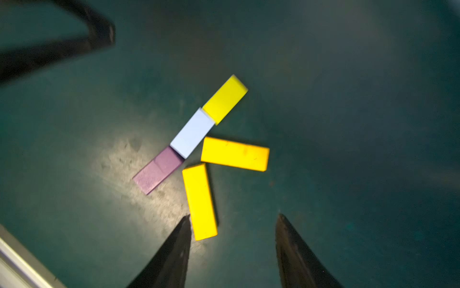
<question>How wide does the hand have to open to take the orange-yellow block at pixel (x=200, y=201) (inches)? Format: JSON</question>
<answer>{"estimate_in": 1.3}</answer>
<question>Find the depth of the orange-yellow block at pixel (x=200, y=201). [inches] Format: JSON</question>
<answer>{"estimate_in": 8.4}</answer>
